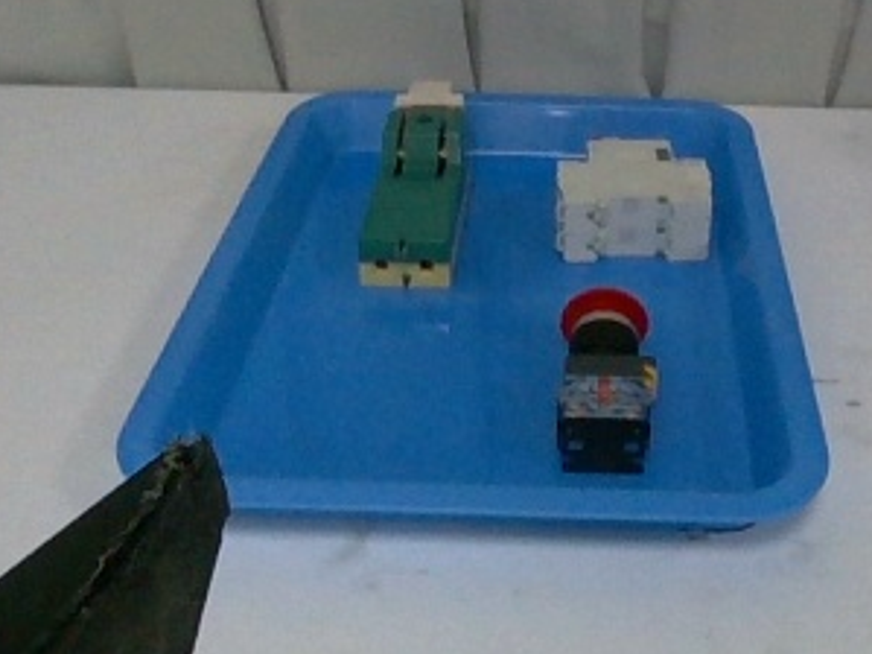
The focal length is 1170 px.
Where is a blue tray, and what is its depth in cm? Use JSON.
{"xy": [345, 398], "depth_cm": 49.2}
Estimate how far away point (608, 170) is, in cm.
58.2
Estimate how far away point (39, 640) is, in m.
0.07
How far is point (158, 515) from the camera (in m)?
0.09
